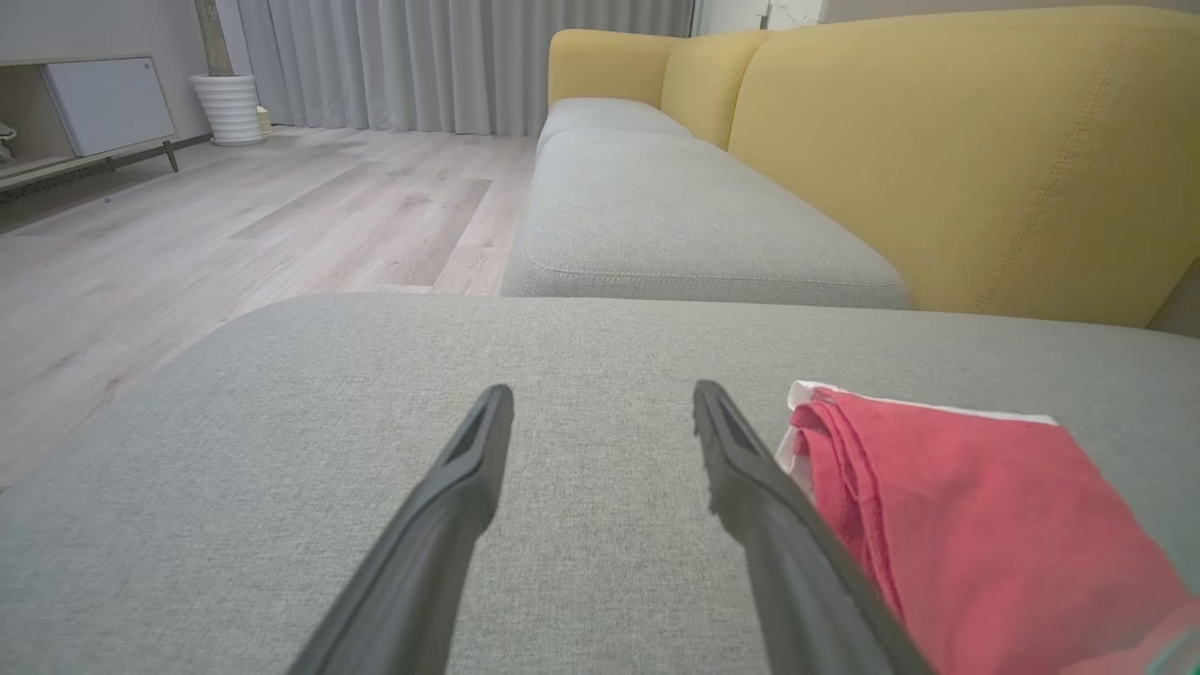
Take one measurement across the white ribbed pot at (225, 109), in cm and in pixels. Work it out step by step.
Actual size: about 29.4 cm
Edge pixels: (206, 116), (257, 100)
Apparent size = sqrt((257 - 206)^2 + (116 - 100)^2) = 53 px
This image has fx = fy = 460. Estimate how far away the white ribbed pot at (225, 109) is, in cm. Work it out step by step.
Distance from the camera = focal length * actual size / apparent size = 460 * 29.4 / 53 = 255.2 cm
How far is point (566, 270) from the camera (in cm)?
57.2
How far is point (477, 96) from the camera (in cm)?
326.7
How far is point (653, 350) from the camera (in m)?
0.336
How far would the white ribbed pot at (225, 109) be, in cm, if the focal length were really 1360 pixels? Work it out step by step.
Distance from the camera = focal length * actual size / apparent size = 1360 * 29.4 / 53 = 754.4 cm
